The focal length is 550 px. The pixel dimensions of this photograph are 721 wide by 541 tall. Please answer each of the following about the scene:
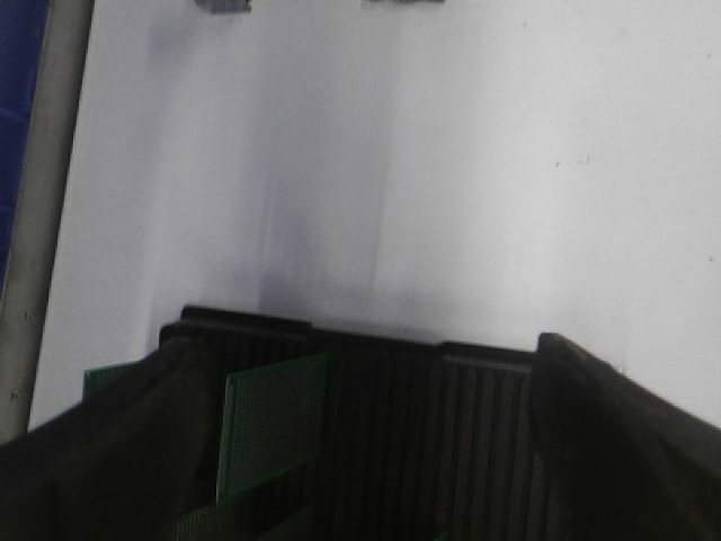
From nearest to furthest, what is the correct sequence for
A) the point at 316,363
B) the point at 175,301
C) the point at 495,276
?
the point at 316,363, the point at 495,276, the point at 175,301

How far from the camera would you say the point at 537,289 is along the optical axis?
1.063ft

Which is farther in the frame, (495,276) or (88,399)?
(495,276)

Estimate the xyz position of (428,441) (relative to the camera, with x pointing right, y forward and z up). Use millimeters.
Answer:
(36, 299, -105)

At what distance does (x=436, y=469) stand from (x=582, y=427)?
228 mm

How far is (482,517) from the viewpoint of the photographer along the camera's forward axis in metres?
0.291

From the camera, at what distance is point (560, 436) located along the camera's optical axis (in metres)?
0.100

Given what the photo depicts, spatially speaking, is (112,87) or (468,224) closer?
(468,224)

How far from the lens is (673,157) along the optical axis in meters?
0.313

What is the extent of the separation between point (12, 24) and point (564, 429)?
0.417m

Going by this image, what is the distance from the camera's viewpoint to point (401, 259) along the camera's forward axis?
1.134 feet

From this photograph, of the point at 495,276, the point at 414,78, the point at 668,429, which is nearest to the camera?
the point at 668,429

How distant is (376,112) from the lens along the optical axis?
14.15 inches

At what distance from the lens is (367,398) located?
1.014ft

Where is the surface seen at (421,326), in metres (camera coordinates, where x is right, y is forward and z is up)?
(0.037, 0.338, -0.049)

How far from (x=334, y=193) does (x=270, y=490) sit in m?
0.183

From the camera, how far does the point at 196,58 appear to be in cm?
39.6

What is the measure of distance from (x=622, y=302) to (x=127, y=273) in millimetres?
321

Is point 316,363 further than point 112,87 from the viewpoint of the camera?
No

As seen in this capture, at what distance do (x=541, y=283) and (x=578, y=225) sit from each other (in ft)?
0.129

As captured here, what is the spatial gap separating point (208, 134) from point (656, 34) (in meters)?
0.288

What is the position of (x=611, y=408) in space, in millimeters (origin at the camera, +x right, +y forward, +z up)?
(37, 83, -24)

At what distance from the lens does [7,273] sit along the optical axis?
37.3 cm
